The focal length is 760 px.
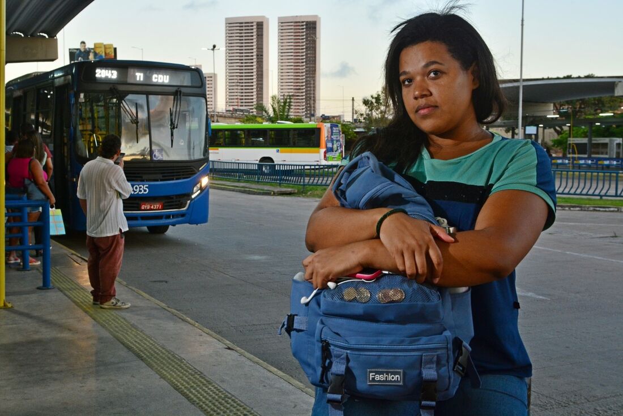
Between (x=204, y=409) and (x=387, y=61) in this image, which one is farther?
(x=204, y=409)

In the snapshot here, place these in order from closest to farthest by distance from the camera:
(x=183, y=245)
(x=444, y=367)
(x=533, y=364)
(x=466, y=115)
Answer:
(x=444, y=367), (x=466, y=115), (x=533, y=364), (x=183, y=245)

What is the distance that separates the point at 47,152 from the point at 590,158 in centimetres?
4078

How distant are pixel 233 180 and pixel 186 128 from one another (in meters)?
22.5

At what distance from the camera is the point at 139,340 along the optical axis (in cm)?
639

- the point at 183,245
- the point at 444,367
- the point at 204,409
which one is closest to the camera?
the point at 444,367

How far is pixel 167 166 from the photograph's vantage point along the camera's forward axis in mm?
13633

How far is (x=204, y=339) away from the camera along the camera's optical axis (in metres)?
6.43

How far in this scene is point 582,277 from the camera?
1028 cm

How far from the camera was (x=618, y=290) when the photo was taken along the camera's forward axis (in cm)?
936

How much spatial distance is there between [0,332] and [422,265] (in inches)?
230

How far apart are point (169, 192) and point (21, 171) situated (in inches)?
128

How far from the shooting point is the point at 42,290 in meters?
8.65

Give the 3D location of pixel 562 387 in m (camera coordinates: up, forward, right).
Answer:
(-1.31, 5.54, 1.83)

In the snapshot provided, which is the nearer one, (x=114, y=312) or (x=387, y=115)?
(x=387, y=115)

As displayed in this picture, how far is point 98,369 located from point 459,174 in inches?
165

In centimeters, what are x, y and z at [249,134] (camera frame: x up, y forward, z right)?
(441, 4603, -374)

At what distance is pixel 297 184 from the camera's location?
30.8 m

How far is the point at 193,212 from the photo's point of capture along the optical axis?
14.0 metres

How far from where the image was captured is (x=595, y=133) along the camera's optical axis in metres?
75.3

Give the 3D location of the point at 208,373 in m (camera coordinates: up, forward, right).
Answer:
(-1.17, 5.42, -0.73)

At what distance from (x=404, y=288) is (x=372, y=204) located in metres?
0.28

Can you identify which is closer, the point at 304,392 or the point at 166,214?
the point at 304,392
